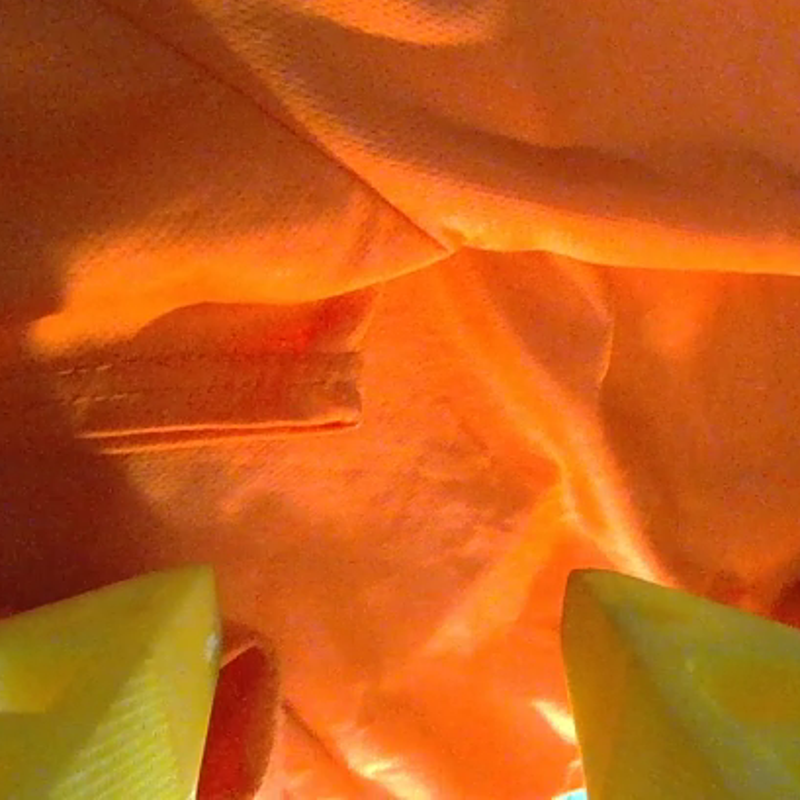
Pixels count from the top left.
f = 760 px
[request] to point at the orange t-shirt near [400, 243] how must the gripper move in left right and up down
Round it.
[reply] 0cm to the right / 2cm up
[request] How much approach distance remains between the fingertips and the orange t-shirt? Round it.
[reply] 7cm
